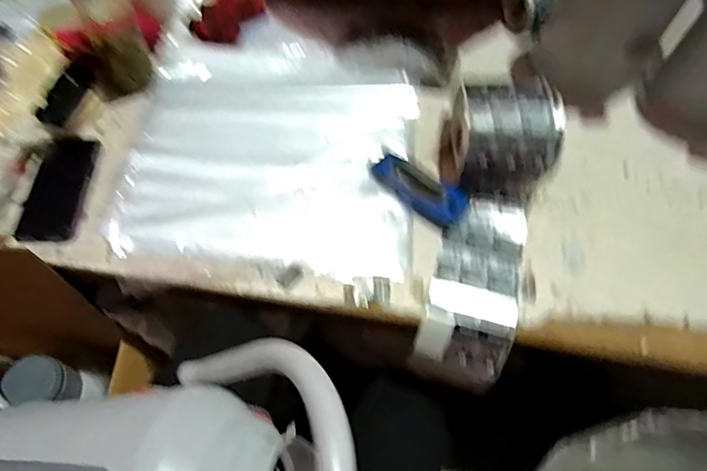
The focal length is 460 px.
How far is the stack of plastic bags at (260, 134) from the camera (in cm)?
65.5
